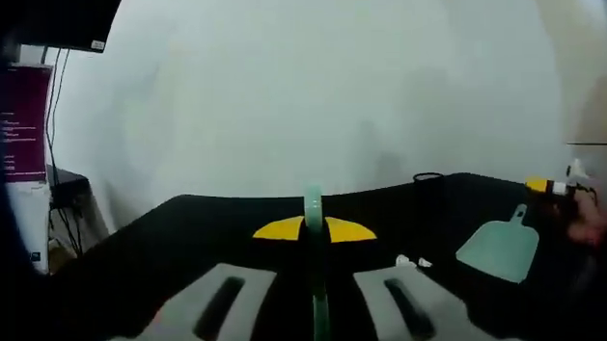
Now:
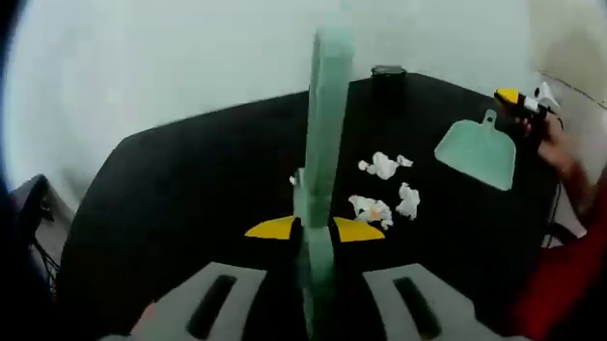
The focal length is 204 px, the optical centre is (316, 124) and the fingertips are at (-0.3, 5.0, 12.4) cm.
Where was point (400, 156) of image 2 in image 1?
[422, 259]
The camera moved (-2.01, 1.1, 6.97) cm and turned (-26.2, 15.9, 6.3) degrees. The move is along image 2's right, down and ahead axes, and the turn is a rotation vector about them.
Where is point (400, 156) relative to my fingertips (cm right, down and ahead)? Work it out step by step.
Match in image 1: (422, 259)
Lens distortion: too large to triangulate
Estimated depth ≈ 28.2 cm
Right of the camera ≈ 12.5 cm
Down from the camera ≈ 4.8 cm
Offset = (right, down, depth) − fingertips = (12.5, 4.8, 28.2) − (-0.3, 5.0, 12.4) = (12.8, -0.2, 15.8) cm
Between the fingers? no
